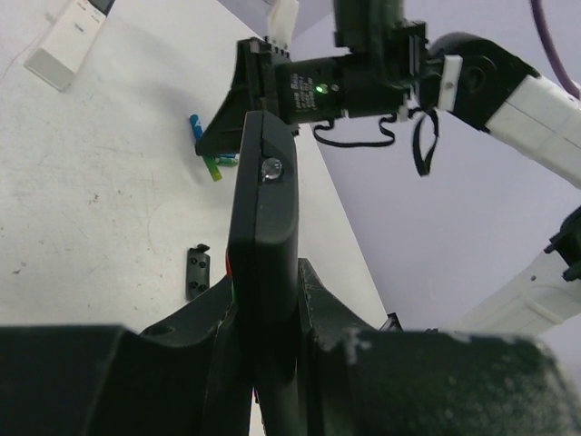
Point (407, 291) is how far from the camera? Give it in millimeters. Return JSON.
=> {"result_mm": 812}
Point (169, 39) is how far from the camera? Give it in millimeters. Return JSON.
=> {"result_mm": 469}
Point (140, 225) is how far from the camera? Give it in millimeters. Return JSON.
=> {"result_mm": 307}
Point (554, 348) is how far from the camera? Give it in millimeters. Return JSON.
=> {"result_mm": 659}
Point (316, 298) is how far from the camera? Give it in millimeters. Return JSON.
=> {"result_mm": 97}
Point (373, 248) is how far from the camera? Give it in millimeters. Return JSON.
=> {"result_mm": 843}
